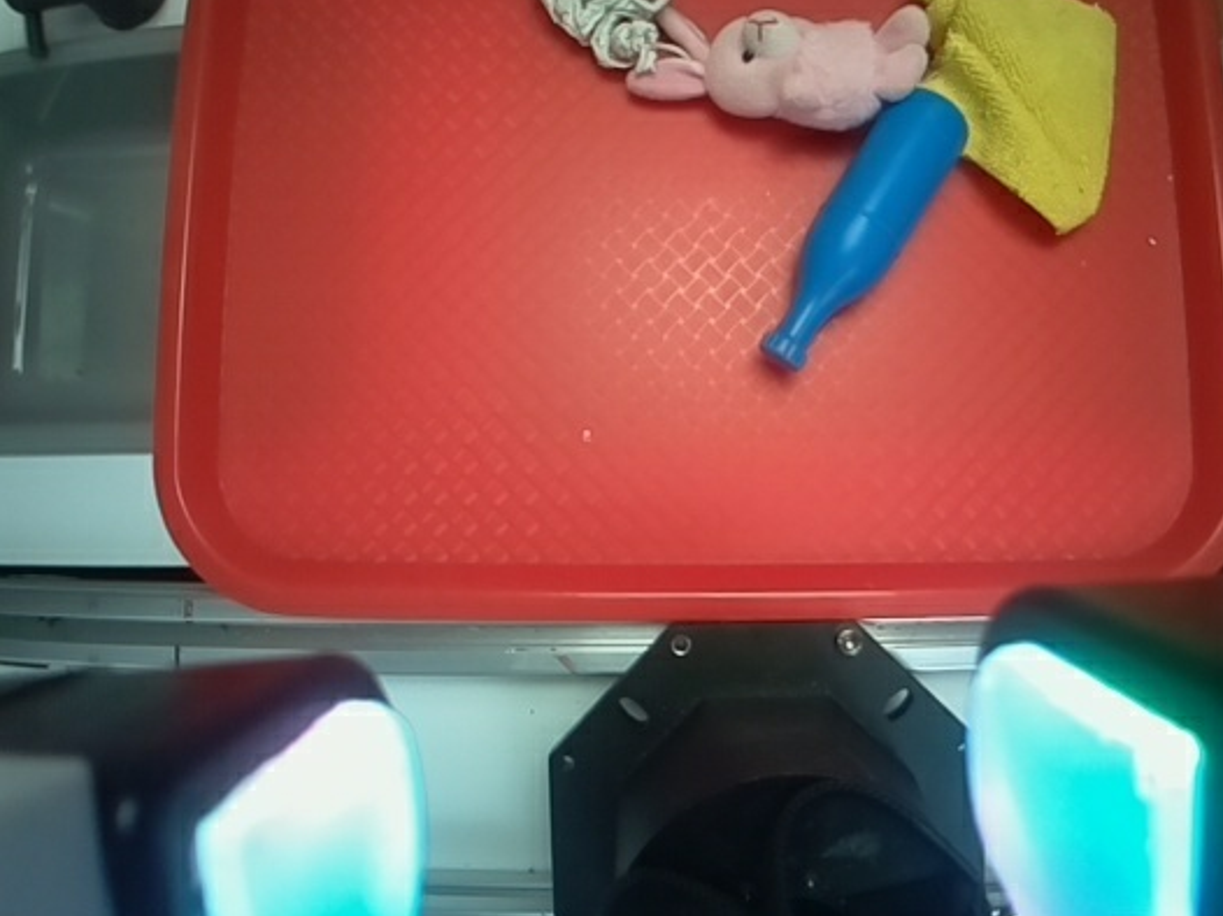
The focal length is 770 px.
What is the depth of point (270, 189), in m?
0.277
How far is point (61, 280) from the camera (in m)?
0.278
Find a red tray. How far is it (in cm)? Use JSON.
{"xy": [459, 468], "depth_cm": 27.5}
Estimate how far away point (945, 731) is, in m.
0.263
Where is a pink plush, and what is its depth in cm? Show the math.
Pixel: (796, 66)
Opposite edges: (651, 72), (926, 67)
Apparent size = √((926 − 651)² + (72 − 67)²) = 275 px
True size ≈ 9.7 cm
Depth = focal length × true size ÷ apparent size = 770 × 9.7 ÷ 275 = 27.2 cm
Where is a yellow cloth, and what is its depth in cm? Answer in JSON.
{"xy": [1028, 80], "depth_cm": 26.8}
